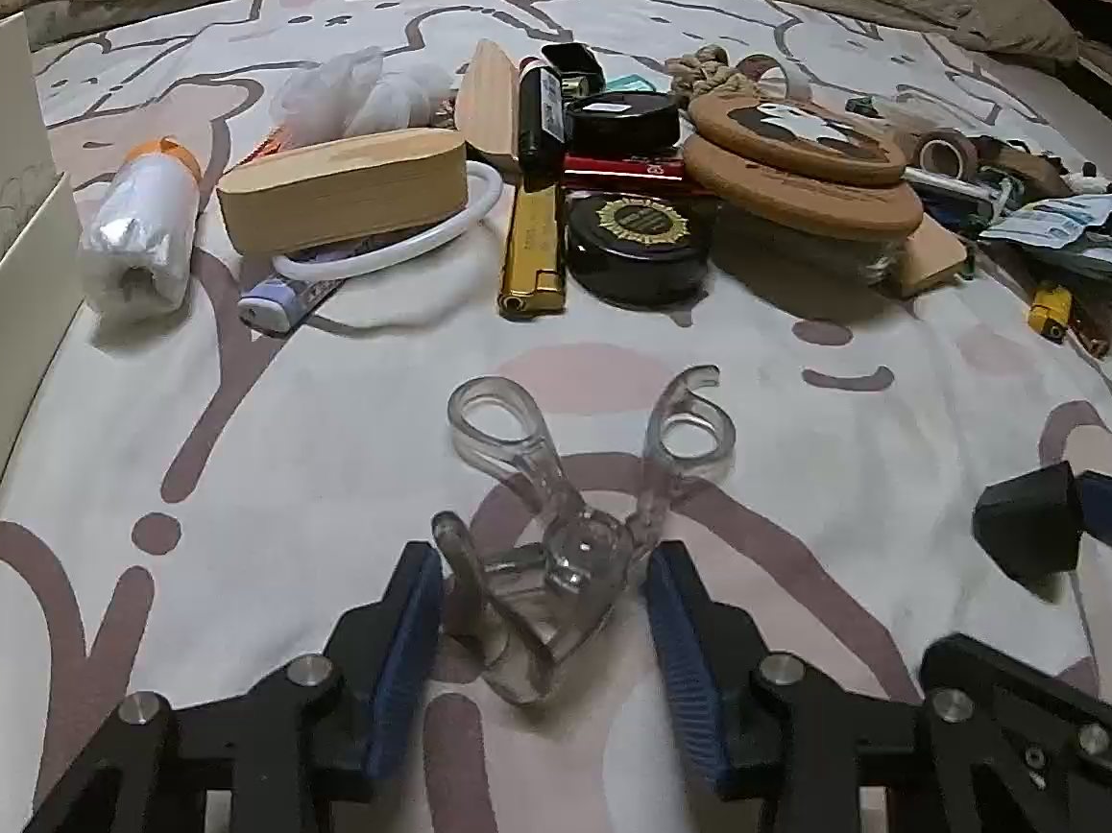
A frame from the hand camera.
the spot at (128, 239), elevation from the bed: 0.03 m
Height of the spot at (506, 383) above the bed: 0.00 m
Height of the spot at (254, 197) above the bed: 0.03 m
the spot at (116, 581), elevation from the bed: 0.00 m
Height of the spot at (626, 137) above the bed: 0.03 m
